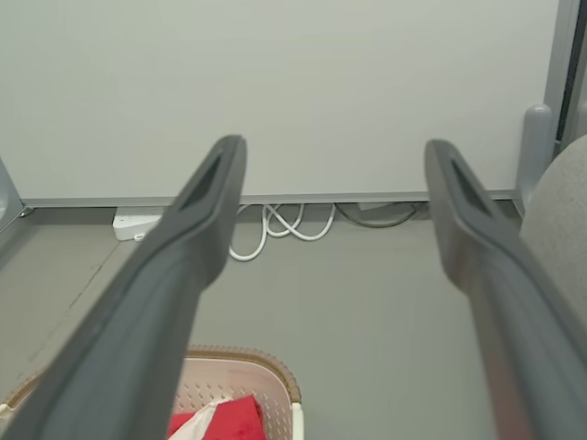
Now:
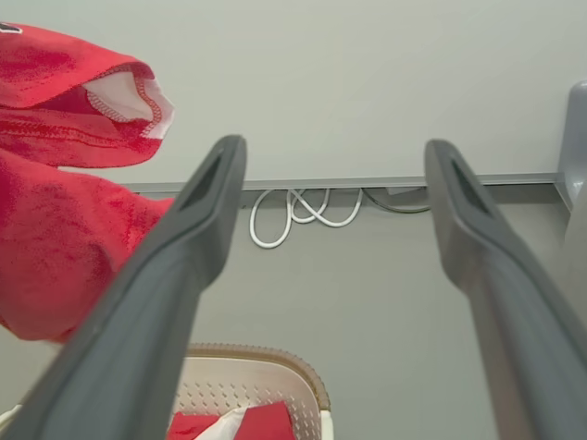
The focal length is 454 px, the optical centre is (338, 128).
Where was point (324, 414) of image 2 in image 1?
[295, 406]
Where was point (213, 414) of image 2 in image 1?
[188, 412]
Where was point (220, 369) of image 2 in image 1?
[196, 369]
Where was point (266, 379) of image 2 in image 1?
[240, 378]
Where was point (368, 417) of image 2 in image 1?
[337, 418]
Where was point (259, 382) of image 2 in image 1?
[234, 381]
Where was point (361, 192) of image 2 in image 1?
[334, 207]
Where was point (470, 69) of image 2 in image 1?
[435, 92]
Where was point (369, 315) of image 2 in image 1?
[340, 323]
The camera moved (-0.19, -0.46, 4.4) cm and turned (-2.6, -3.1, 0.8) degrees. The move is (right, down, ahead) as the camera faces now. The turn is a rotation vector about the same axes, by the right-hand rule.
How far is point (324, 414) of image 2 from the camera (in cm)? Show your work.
In image 1: (295, 406)
Lens distortion: small
Corrected for the turn = (295, 406) rotated by (2.6, 3.1, -0.8) degrees = (324, 378)
Shift in y = 378 − 414 = -36 px
Pixels from centre = 378 − 128 = 250 px
Depth = (focal length × move down − pixels from centre × move ahead) ÷ shift = (454 × (-0.46) − 250 × 4.4) ÷ (-36) = (-208.84 − 1100) ÷ (-36) = -1308.84 ÷ (-36) = 36.4 cm
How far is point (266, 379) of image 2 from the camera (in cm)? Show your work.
In image 1: (240, 378)
Lens distortion: small
Corrected for the turn = (240, 378) rotated by (2.6, 3.1, -0.8) degrees = (271, 351)
Shift in y = 351 − 379 = -28 px
Pixels from centre = 351 − 128 = 223 px
Depth = (focal length × move down − pixels from centre × move ahead) ÷ shift = (454 × (-0.46) − 223 × 4.4) ÷ (-28) = (-208.84 − 981.2) ÷ (-28) = -1190.04 ÷ (-28) = 42.5 cm
